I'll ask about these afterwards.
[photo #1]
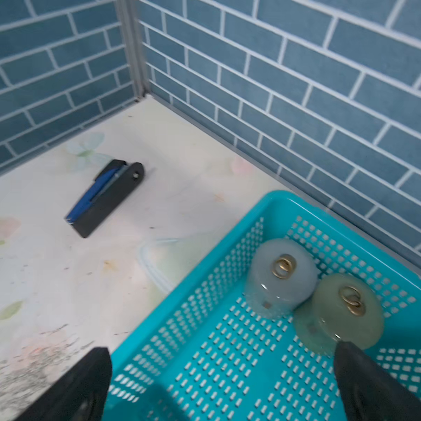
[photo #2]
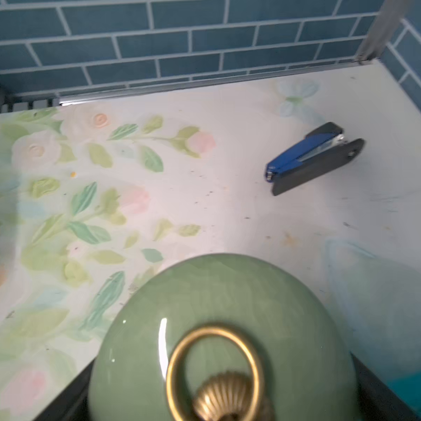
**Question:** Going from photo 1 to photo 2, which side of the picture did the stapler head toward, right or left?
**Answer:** right

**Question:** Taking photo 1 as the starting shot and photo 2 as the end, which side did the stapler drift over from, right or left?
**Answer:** left

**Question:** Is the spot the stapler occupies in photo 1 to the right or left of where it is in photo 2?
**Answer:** left

